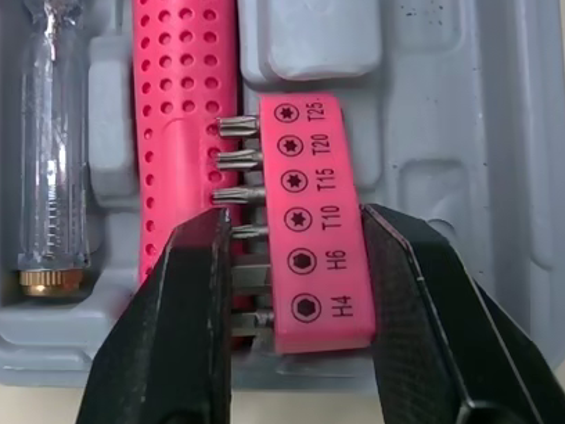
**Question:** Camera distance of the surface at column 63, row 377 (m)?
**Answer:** 0.109 metres

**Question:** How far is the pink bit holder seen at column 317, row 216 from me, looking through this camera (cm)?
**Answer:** 9.7 centimetres

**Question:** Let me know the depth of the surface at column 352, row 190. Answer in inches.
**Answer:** 3.9 inches

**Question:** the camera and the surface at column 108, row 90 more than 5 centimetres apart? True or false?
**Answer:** True

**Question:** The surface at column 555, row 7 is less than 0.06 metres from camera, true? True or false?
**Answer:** False

